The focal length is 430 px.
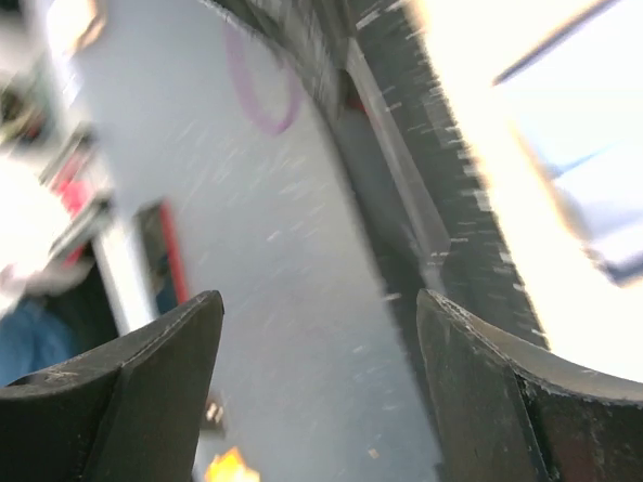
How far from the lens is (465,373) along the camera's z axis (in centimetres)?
9.8

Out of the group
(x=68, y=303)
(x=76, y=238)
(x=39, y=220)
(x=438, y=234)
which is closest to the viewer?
(x=438, y=234)

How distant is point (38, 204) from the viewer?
0.752 metres

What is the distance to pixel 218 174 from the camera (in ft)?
1.576

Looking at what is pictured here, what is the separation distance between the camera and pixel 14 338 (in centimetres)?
88.4

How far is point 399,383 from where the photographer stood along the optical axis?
367 mm

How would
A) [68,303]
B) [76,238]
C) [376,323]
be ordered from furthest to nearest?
[68,303], [76,238], [376,323]

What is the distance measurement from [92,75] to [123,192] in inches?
7.21

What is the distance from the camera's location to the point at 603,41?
25.8 centimetres

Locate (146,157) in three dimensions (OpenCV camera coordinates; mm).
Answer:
(-231, -111, 565)

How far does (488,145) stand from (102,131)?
55.8 cm

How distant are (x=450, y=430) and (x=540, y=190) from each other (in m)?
0.229

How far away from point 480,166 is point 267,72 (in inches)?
9.02

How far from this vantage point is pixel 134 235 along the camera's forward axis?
0.606m

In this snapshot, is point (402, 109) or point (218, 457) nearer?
point (402, 109)

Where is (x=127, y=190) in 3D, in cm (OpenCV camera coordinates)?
(-27.6, -7.2, 60.6)

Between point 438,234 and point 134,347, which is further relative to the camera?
point 438,234

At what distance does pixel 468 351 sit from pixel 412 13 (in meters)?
0.309

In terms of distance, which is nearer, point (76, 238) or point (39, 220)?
point (76, 238)

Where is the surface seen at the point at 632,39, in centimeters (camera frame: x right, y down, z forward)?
(18.3, -11.8, 25.0)

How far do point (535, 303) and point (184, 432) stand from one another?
267 millimetres

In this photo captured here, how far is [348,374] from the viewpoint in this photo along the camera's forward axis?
1.313 feet

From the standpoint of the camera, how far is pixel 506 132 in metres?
0.298
